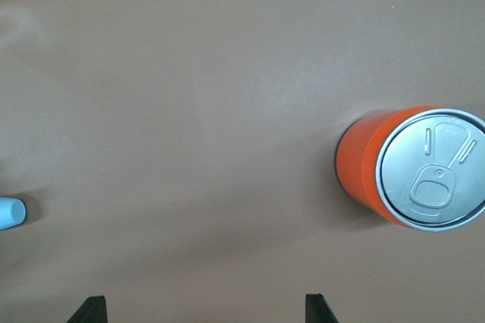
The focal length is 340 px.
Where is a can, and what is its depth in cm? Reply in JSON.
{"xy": [423, 164], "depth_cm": 44.6}
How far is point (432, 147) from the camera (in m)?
0.441
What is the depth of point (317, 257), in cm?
68.8
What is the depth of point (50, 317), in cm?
77.3
